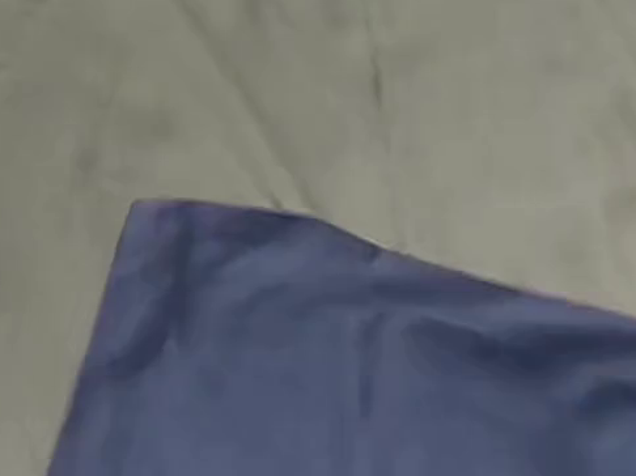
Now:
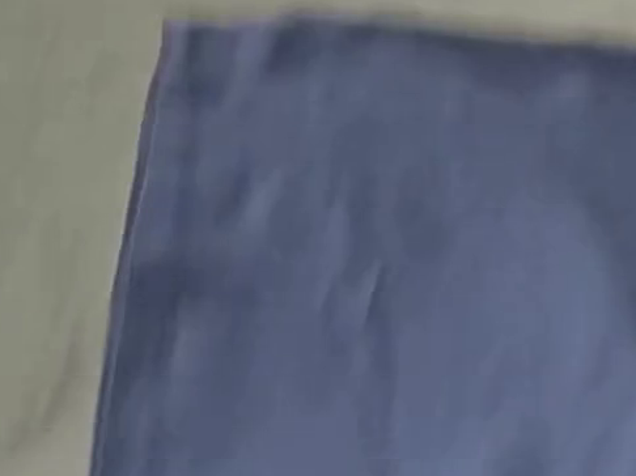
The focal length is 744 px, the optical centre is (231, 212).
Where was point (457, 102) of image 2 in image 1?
[536, 420]
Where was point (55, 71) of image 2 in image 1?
out of view
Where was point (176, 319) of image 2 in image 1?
out of view
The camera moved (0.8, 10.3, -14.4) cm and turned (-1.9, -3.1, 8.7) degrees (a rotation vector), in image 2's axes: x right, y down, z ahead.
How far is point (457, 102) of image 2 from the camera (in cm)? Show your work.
In image 1: (536, 420)
Lens distortion: too large to triangulate
Estimated depth ≈ 37.3 cm
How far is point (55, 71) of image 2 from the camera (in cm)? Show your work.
In image 1: out of view, so can't triangulate
Estimated depth ≈ 40.8 cm
